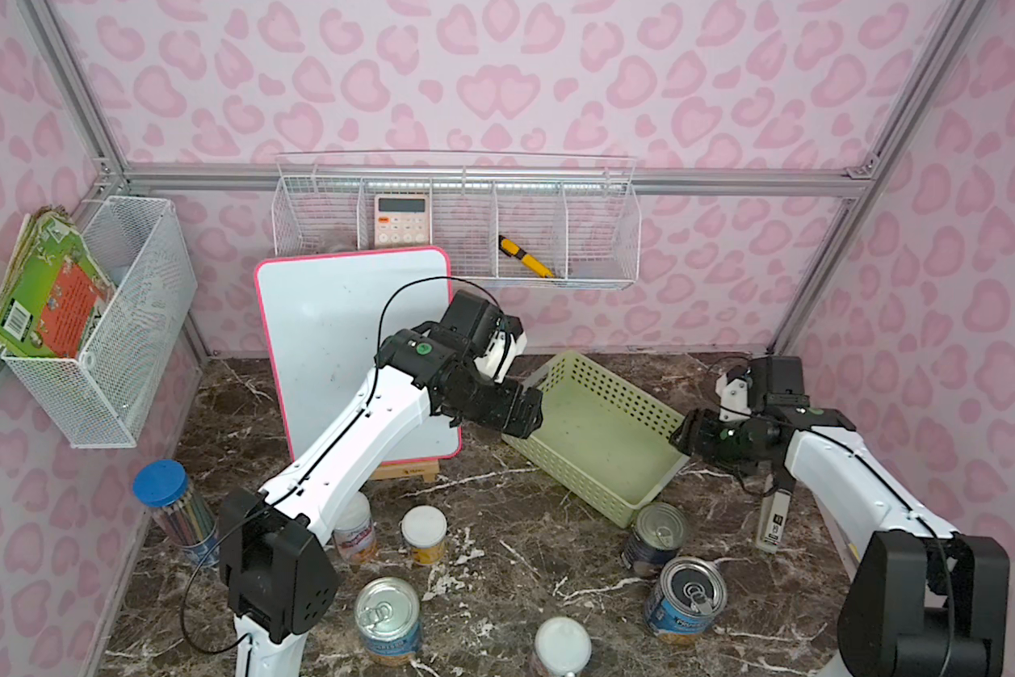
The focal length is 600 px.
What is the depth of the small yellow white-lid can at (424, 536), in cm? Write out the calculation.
Actual size ≈ 9.1 cm
Endpoints: (424, 506), (424, 565)
Size in pixels = 565 - 506 = 59 px
Depth = focal length * actual size / size in pixels = 600 * 9.1 / 59 = 92.5 cm
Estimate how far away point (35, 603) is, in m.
0.805
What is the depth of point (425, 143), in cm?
95.2
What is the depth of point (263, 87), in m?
0.883
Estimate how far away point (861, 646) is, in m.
0.491
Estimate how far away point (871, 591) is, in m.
0.481
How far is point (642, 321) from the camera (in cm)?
122.6
